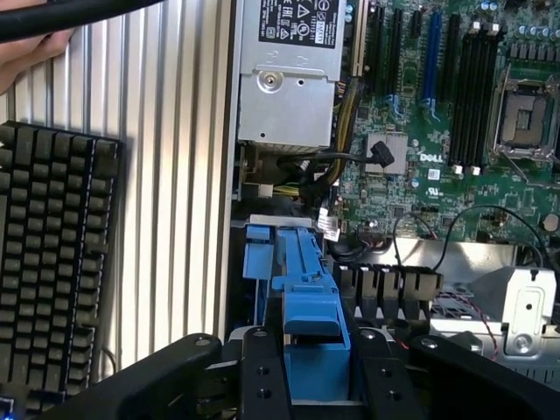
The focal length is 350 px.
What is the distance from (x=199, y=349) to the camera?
100 mm

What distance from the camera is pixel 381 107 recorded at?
14.81 inches

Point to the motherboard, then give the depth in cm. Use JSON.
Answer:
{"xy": [490, 131], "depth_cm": 38.2}

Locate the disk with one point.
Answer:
[309,288]

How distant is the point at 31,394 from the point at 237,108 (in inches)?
16.01

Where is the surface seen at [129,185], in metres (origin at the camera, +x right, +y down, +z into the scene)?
(-0.174, -0.032, 0.395)

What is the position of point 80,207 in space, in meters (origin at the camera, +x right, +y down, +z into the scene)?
(-0.211, -0.006, 0.362)

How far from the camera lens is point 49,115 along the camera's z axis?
38.1 cm

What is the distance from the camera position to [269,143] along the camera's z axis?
241 millimetres

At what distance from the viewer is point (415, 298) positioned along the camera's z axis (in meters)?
0.325

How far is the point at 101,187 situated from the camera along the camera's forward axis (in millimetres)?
360

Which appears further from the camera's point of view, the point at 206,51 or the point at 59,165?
the point at 206,51

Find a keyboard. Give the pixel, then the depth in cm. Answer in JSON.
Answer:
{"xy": [53, 262], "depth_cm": 36.5}

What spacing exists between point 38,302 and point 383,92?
439 millimetres

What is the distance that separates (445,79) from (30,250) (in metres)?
0.487

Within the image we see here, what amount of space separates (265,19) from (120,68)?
0.235m

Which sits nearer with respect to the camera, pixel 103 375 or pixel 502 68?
pixel 502 68

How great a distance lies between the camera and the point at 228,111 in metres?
0.223

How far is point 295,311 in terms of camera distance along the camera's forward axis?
0.114 m

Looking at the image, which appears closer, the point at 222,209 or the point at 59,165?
the point at 222,209
